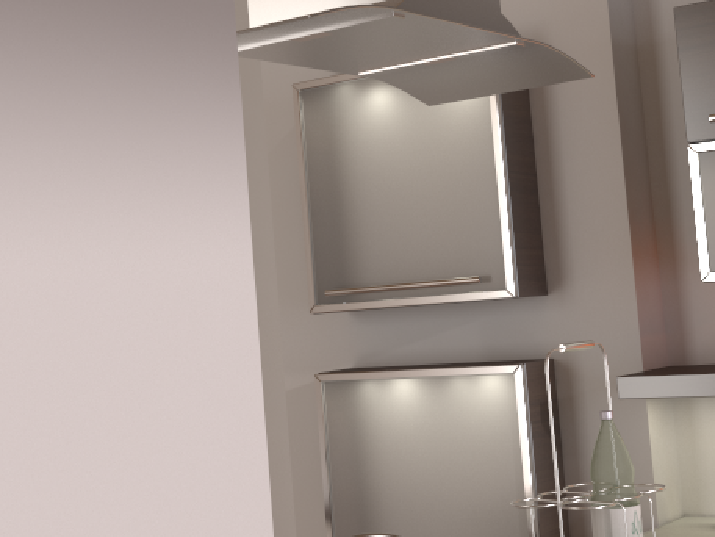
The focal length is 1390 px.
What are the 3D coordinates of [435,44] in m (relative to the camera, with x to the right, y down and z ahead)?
(0.11, -0.31, 1.89)

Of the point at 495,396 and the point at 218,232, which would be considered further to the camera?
the point at 495,396

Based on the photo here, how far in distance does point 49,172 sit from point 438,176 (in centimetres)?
229

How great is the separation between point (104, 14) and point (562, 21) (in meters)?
2.29

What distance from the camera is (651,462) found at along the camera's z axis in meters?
3.22

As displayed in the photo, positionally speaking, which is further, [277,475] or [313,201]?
[277,475]

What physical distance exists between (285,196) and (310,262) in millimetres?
319

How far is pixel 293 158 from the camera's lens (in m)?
3.79

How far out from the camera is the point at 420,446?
11.1 feet

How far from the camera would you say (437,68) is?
6.80ft

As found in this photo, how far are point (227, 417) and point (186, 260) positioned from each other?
0.15 metres

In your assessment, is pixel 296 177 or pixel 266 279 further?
pixel 266 279

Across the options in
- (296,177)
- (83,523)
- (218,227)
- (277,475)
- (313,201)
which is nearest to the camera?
(83,523)

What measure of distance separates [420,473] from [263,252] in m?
0.95

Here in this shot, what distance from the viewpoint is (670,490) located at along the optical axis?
3286mm

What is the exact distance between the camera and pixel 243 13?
4.08 metres

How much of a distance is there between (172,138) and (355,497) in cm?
238

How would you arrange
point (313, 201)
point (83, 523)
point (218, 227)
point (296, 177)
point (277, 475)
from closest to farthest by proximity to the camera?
point (83, 523) → point (218, 227) → point (313, 201) → point (296, 177) → point (277, 475)

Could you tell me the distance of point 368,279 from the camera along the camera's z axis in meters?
3.46

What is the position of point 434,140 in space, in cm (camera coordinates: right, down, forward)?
(19, -31, 335)

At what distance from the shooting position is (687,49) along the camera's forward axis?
2970 millimetres

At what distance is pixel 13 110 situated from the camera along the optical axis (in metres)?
1.08

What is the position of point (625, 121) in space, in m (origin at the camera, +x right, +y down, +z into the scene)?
(0.63, -0.35, 3.27)
